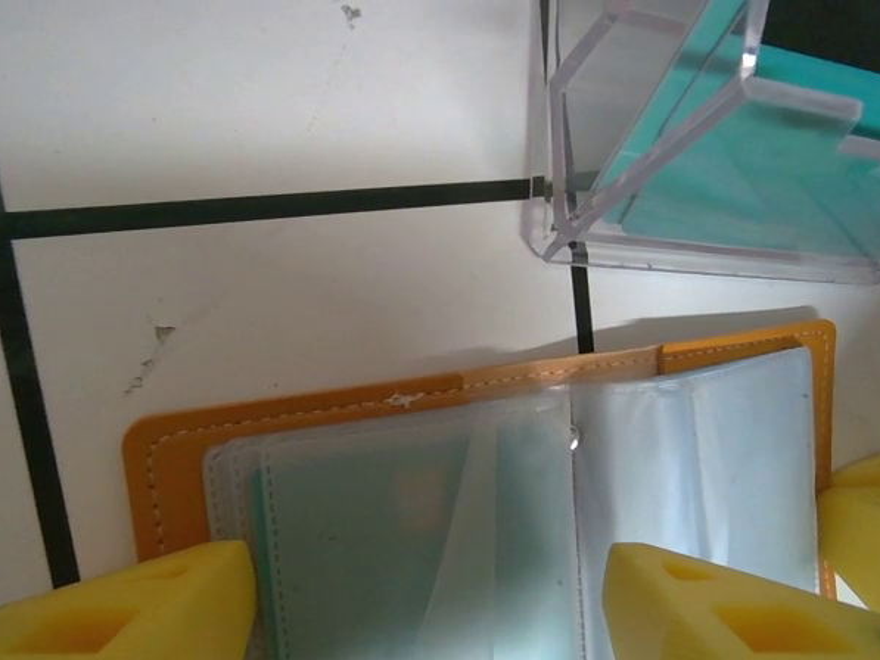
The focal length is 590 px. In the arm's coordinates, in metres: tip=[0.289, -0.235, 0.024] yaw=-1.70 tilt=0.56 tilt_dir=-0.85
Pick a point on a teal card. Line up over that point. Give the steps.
Teal card: at (777, 133)
Spot straight below the gripper: (413, 554)
Error right in the picture ≈ 0.045 m
Error up in the picture ≈ 0.066 m
Picture right, in the arm's axes = (cos(yaw), sin(yaw)) = (cos(-1.70), sin(-1.70)) = (-0.129, -0.992)
Picture up, in the arm's axes = (-sin(yaw), cos(yaw)) = (0.992, -0.129)
Move = error right × picture right + error up × picture up = 0.045 × (-0.129, -0.992) + 0.066 × (0.992, -0.129) = (0.060, -0.053) m
Goal = tip + move = (0.289, -0.235) + (0.060, -0.053) = (0.349, -0.288) m
Length of the move = √(0.060² + (-0.053)²) = 0.080 m
Lined up already (within 0.02 m)? 0.080 ≥ 0.02, so no
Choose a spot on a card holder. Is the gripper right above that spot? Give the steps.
Card holder: at (395, 427)
Spot straight below the gripper: (413, 554)
Error right in the picture ≈ -0.002 m
Error up in the picture ≈ 0.022 m
Picture right, in the arm's axes = (cos(yaw), sin(yaw)) = (cos(-1.70), sin(-1.70)) = (-0.129, -0.992)
Picture up, in the arm's axes = (-sin(yaw), cos(yaw)) = (0.992, -0.129)
Move = error right × picture right + error up × picture up = -0.002 × (-0.129, -0.992) + 0.022 × (0.992, -0.129) = (0.022, -0.001) m
Goal = tip + move = (0.289, -0.235) + (0.022, -0.001) = (0.311, -0.236) m
Length of the move = √(0.022² + (-0.001)²) = 0.022 m
Lined up (within 0.02 m)? 0.022 ≥ 0.02, so no
